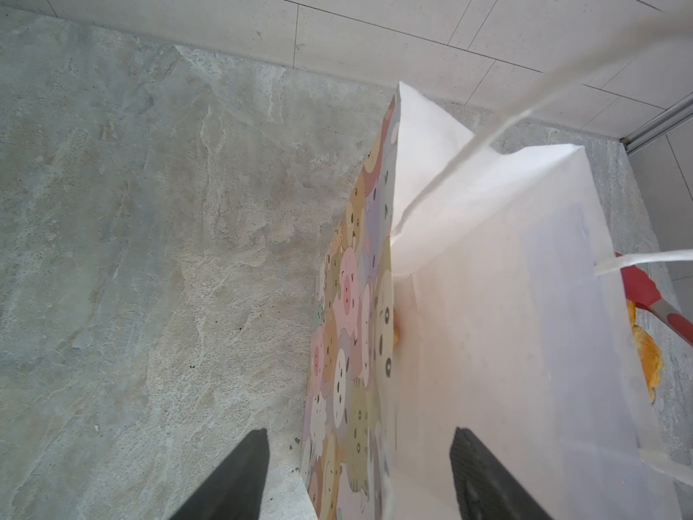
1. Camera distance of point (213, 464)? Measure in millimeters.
Somewhere near 283 mm.
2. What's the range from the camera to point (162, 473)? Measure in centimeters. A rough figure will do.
Roughly 27 cm.
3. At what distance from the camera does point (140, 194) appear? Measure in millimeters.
Somewhere near 351 mm.
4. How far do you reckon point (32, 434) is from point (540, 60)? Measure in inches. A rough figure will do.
approx 32 in
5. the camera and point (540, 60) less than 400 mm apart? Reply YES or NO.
NO
